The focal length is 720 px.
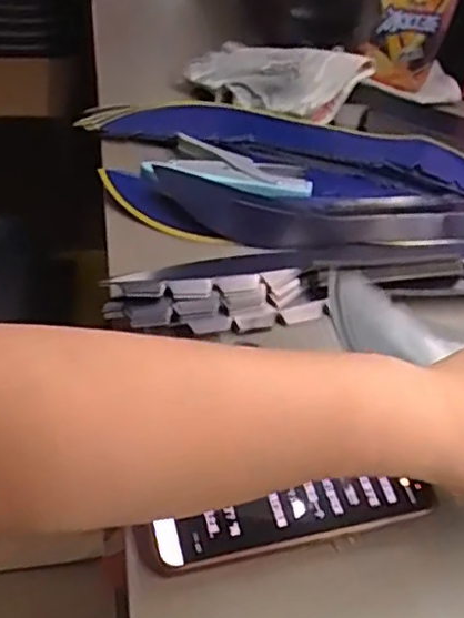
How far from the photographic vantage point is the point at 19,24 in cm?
183.3

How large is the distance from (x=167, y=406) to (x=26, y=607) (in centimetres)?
99.0

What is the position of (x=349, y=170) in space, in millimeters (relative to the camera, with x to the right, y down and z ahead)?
(115, -136, 704)

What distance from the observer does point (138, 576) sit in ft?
1.23

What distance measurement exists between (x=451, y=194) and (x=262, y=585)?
0.42 m

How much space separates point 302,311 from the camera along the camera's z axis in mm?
541

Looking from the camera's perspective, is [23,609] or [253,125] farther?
[23,609]

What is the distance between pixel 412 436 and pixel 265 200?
36.4 cm

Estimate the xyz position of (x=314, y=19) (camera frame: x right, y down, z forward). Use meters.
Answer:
(0.105, -0.368, 0.910)

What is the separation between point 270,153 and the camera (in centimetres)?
70.7

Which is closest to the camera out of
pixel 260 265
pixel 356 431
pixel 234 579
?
pixel 356 431

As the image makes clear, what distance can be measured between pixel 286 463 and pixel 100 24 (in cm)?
142.4

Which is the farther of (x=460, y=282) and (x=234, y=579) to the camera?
(x=460, y=282)

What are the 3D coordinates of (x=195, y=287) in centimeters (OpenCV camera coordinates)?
(-2.6, -1.5, 51.2)

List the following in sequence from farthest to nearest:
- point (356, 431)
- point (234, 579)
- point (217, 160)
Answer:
point (217, 160), point (234, 579), point (356, 431)

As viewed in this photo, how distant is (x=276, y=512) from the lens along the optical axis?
1.303 feet

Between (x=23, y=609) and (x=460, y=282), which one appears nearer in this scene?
(x=460, y=282)

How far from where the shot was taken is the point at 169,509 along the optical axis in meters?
0.33

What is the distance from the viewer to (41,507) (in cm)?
29.8

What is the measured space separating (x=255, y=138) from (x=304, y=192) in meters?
0.11

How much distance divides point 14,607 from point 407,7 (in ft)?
3.35

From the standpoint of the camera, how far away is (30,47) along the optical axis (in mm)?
1867

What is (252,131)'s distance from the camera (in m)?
0.73
